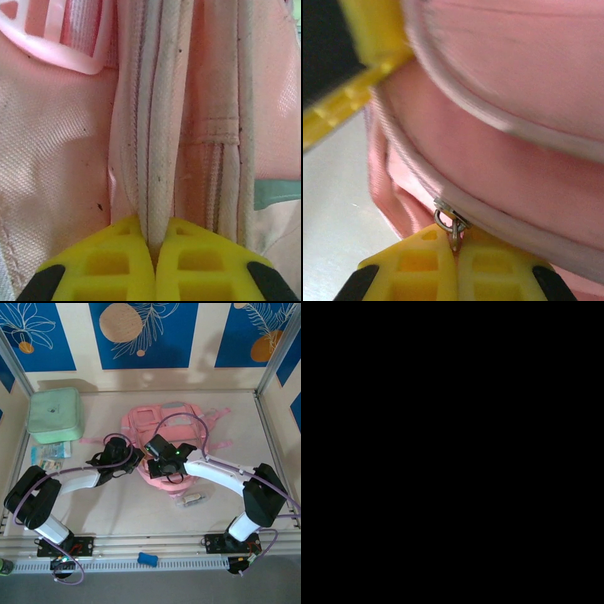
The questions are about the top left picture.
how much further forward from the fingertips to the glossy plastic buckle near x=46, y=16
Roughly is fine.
0.02 m.
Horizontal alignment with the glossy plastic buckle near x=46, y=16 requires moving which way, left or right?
Left.
